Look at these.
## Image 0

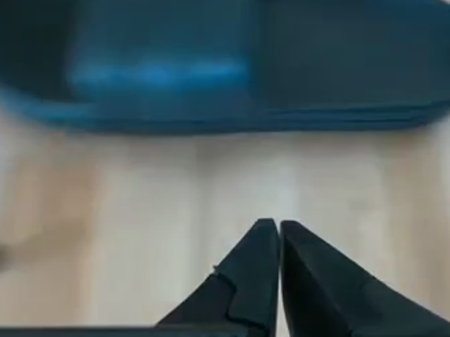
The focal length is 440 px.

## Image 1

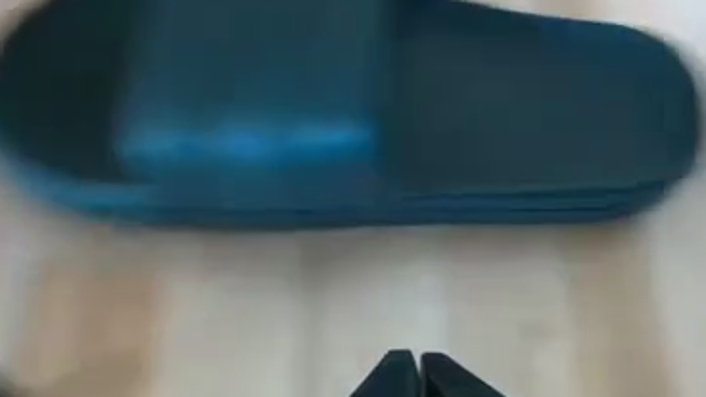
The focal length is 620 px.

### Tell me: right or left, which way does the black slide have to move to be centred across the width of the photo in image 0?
Right

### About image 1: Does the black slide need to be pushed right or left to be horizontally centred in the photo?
Right

